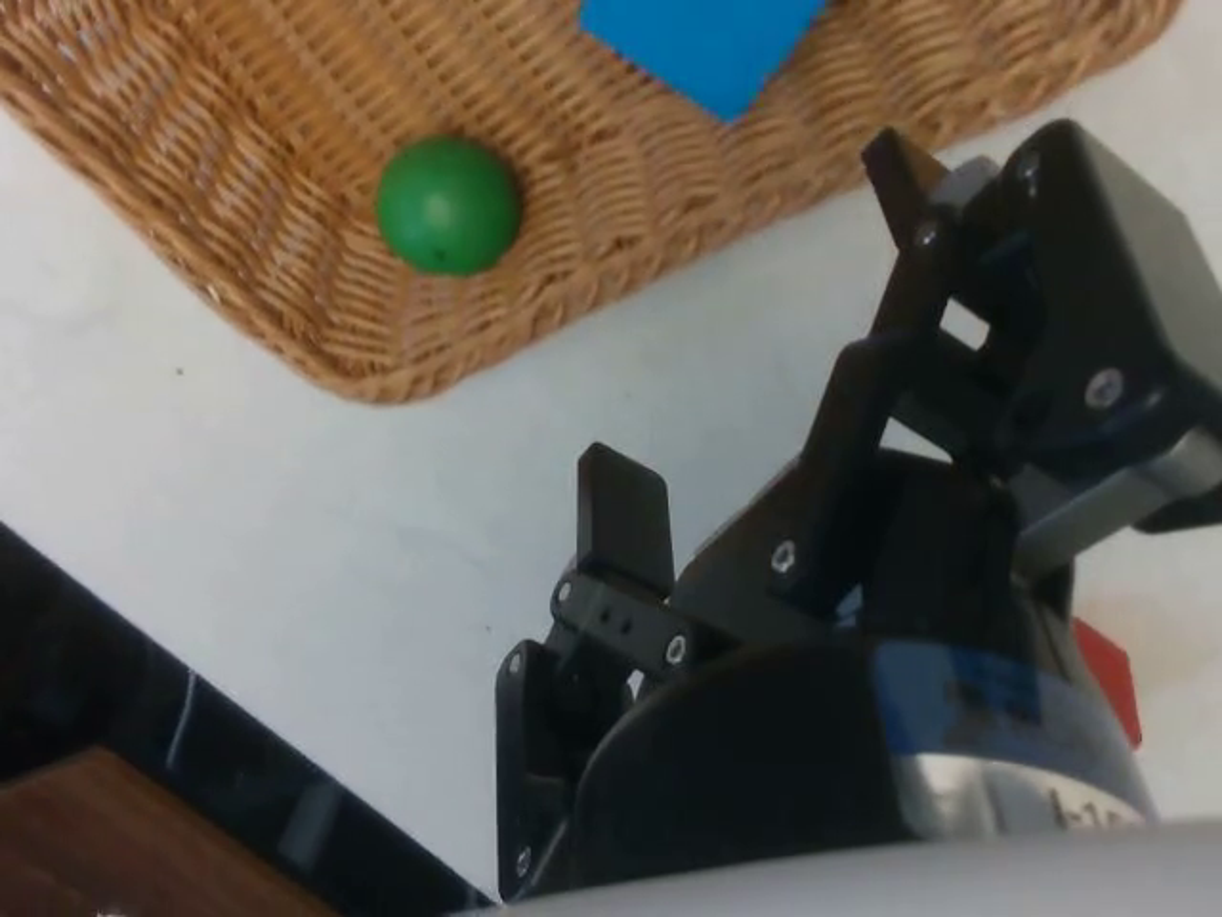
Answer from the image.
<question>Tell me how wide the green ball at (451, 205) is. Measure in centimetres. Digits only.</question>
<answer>4.5</answer>
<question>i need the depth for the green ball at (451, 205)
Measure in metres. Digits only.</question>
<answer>0.349</answer>
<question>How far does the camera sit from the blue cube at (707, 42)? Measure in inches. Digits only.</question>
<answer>11.3</answer>
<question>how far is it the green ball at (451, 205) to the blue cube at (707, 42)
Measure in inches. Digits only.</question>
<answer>3.9</answer>
